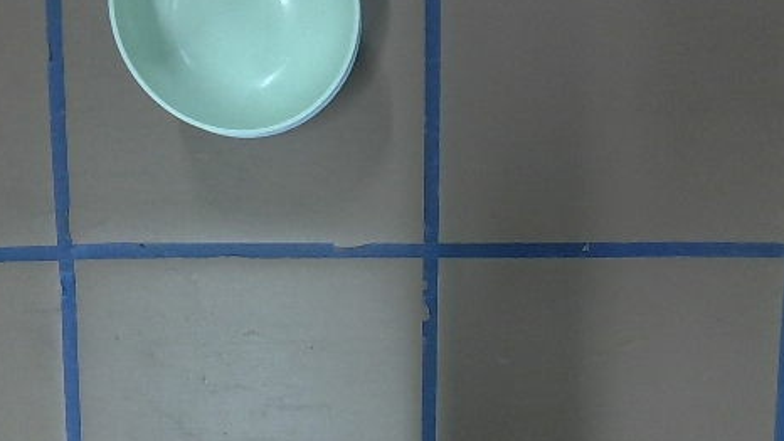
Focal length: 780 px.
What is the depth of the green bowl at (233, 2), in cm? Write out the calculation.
Physical span ≈ 14.1 cm
Opposite edges: (111, 23), (359, 23)
Span in pixels = 359 − 111 = 248 px
Distance from the camera = focal length × physical span ÷ span in pixels = 780 × 14.1 ÷ 248 = 44.3 cm
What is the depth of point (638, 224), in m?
0.513
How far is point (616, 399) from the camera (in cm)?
52.6
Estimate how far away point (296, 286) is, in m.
0.517
